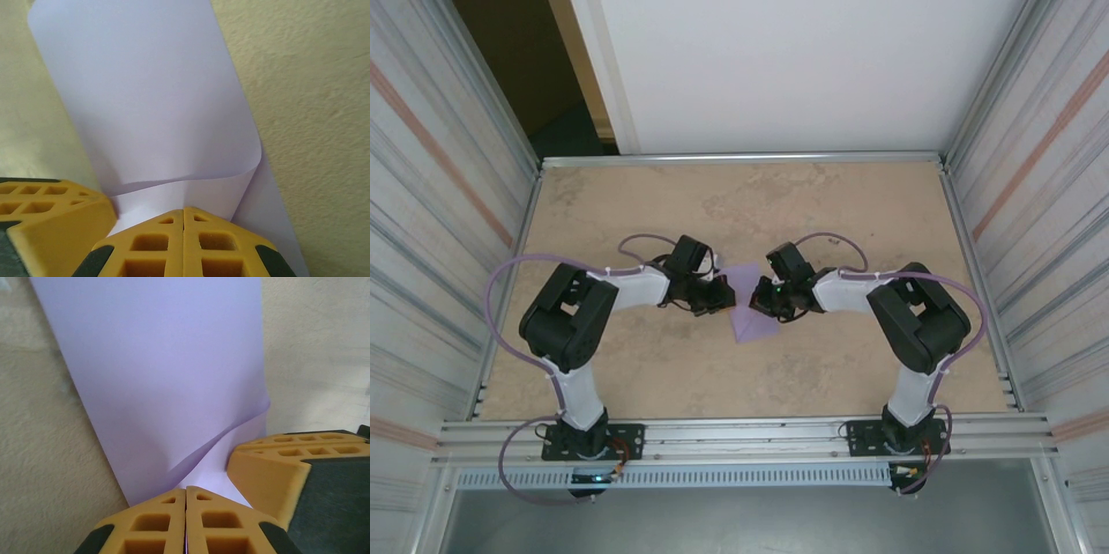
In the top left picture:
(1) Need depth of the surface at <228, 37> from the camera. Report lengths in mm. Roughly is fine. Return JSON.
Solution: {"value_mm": 65}
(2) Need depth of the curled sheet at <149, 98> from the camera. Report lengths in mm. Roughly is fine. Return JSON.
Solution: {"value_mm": 91}
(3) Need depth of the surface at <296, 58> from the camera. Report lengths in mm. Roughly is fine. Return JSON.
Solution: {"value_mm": 56}
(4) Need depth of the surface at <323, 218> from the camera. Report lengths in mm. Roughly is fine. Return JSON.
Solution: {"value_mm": 63}
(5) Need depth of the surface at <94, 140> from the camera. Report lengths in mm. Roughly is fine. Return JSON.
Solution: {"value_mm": 126}
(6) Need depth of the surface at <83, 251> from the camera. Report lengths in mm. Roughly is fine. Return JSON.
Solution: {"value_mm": 96}
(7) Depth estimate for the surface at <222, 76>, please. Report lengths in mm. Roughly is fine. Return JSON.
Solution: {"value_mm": 70}
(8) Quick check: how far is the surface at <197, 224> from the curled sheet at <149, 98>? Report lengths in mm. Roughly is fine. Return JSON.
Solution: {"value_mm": 50}
